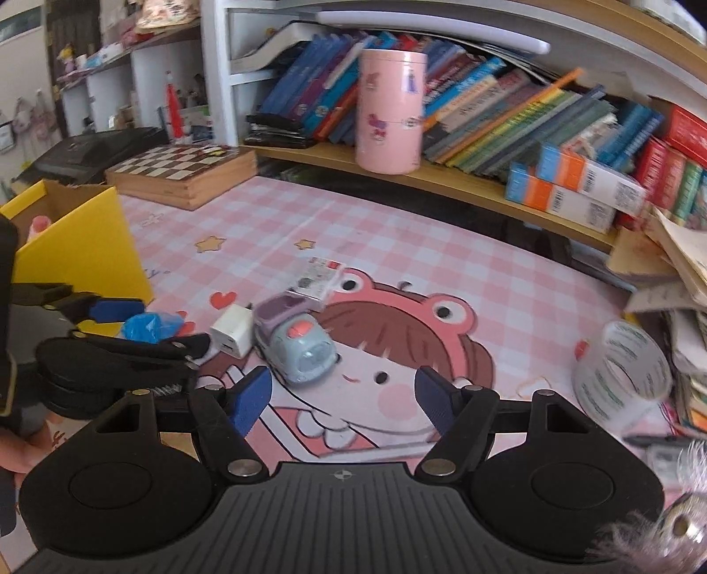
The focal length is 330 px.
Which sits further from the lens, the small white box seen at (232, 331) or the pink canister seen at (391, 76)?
The pink canister
